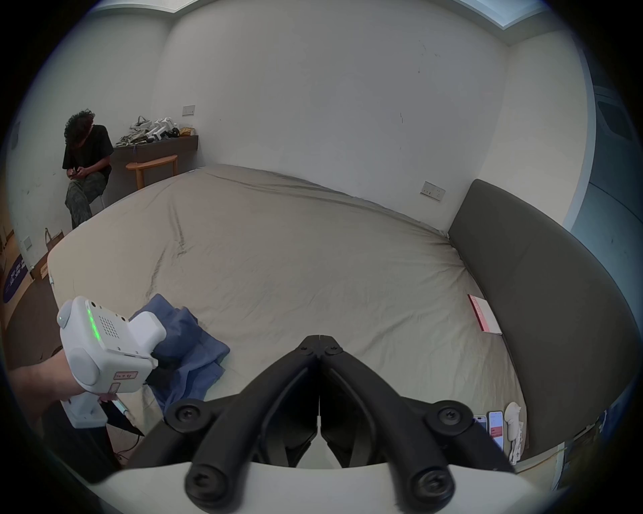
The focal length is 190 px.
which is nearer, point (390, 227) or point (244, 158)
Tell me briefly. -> point (390, 227)
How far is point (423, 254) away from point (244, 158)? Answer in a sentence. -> It comes to 1.461 m.
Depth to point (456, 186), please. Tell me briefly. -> Maybe 1.088 m.
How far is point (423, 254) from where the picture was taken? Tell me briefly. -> Roughly 0.877 m from the viewpoint.
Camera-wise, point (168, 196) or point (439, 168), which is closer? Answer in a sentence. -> Point (168, 196) is closest.
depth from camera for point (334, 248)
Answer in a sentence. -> I'd estimate 0.722 m.
